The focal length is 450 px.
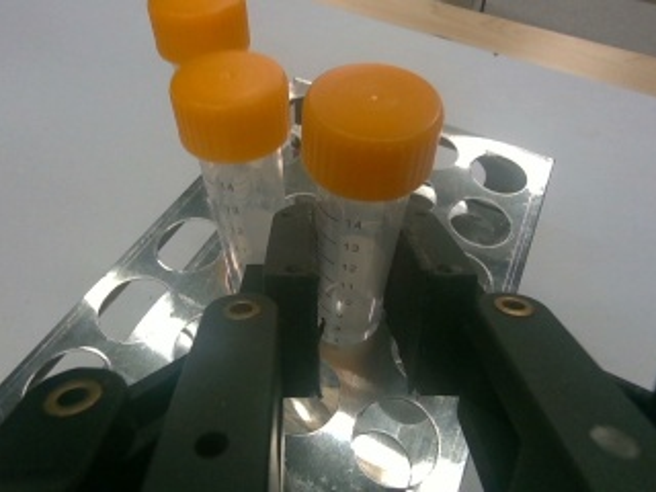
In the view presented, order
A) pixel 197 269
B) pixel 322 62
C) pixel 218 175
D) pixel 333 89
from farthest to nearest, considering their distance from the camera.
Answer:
1. pixel 322 62
2. pixel 197 269
3. pixel 218 175
4. pixel 333 89

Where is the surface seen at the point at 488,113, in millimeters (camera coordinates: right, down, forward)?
(103, -85, 286)

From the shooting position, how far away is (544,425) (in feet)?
0.172

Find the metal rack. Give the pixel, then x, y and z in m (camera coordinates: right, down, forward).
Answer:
(488,206), at (0.050, -0.012, 0.139)

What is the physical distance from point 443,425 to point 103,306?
87 mm

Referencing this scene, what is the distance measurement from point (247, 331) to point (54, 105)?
0.906 feet

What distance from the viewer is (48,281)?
197mm

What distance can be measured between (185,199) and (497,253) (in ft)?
0.307

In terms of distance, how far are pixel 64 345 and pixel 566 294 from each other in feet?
0.671

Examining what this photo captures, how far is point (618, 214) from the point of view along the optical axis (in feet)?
0.792

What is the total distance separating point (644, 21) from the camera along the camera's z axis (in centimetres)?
176.3

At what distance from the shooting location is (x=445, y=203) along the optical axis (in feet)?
0.453

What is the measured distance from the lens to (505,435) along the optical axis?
66mm

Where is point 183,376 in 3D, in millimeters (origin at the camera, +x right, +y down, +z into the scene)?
(-19, 17, 59)

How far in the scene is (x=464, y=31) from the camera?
1.257 feet

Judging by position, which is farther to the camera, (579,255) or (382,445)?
(579,255)

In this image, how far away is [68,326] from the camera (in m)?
0.108

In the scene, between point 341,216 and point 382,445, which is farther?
point 382,445

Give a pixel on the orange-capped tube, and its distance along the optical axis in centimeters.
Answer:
(361,216), 7.4 centimeters
